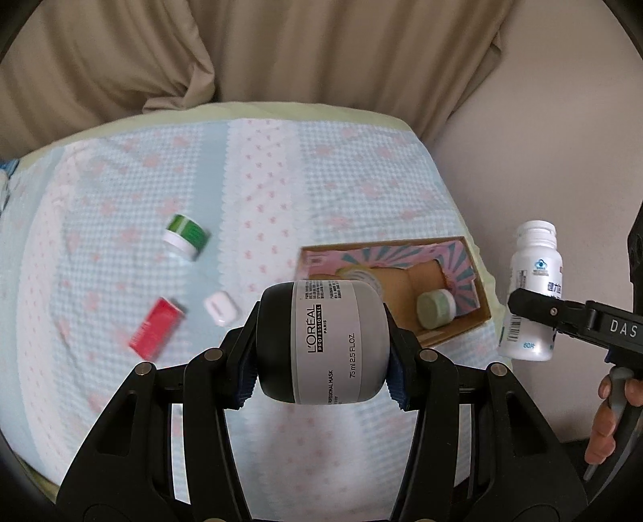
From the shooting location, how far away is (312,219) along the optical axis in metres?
0.486

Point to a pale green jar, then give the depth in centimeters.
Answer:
[436, 307], 38.1 centimeters

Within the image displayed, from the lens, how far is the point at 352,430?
32.2cm

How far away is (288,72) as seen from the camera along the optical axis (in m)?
0.621

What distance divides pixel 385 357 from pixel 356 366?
1.2 centimetres

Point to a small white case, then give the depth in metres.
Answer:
(221,308), 0.366 metres

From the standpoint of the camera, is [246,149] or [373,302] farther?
[246,149]

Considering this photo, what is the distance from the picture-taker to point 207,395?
5.6 centimetres

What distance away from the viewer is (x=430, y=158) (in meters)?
0.659

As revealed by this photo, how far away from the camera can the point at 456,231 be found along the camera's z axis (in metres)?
0.550

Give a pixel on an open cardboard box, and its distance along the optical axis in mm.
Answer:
(478, 281), 387 mm

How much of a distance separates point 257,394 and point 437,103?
3.305 feet

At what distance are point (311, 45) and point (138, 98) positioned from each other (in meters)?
0.588

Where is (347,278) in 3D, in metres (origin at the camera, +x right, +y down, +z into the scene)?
(0.042, 0.049, 0.402)

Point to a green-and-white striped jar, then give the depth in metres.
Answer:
(185, 237), 0.359 metres

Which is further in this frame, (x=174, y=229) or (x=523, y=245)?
(x=174, y=229)

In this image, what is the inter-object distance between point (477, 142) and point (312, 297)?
0.870 m

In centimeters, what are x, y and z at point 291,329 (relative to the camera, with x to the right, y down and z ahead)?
(-1.0, 2.8, 8.2)

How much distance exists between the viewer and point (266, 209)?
0.474 m

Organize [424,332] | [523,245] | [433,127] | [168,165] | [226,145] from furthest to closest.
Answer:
[433,127] → [226,145] → [168,165] → [424,332] → [523,245]

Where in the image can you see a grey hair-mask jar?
(321, 341)

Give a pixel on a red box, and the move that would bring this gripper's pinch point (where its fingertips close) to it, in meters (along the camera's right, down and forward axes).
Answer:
[157,327], offset (-0.249, 0.086, 0.172)

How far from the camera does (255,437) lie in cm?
28.9
